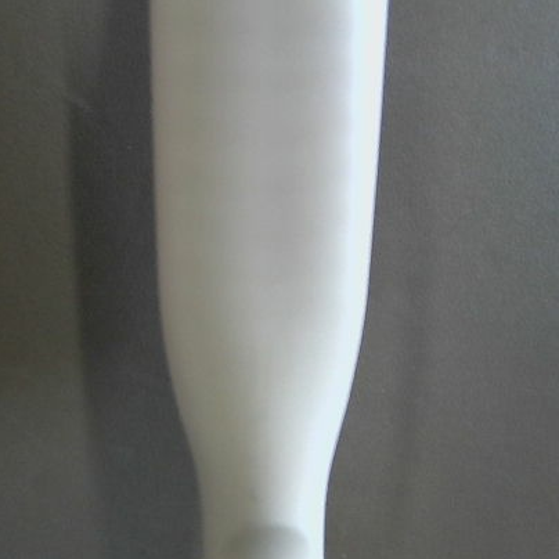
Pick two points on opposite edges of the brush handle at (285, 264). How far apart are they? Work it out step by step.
Actual span ~ 4.1 cm
Endpoints: (158, 264), (368, 264)
Span in the image = 368 - 158 = 210 px
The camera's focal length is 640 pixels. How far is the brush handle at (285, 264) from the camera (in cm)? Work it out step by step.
Distance = focal length * actual span / span in the image = 640 * 4.1 / 210 = 12.5 cm
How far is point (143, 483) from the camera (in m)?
0.199
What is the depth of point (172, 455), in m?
0.198
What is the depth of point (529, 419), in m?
0.197
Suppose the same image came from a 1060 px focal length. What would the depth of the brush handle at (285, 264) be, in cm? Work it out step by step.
Distance = focal length * actual span / span in the image = 1060 * 4.1 / 210 = 20.7 cm
